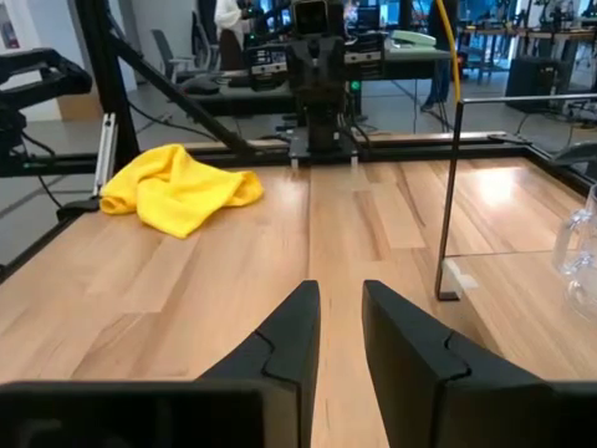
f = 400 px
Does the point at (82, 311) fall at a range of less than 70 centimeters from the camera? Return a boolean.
true

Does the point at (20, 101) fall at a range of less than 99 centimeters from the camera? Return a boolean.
true

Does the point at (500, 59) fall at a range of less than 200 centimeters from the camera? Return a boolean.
false

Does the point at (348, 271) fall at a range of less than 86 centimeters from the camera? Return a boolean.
true

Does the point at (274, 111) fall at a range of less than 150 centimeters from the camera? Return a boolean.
true

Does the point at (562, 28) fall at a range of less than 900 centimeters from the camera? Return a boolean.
true

